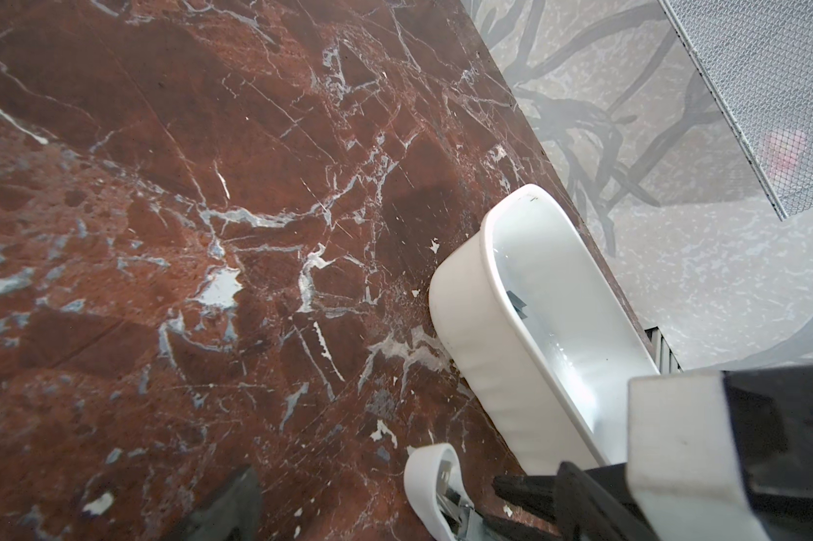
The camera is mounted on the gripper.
For alignment with the white tub at column 547, row 366, the direction of travel is right.
Along the tool axis, the white tub at column 547, row 366 sits beyond the tool tip by seven centimetres.
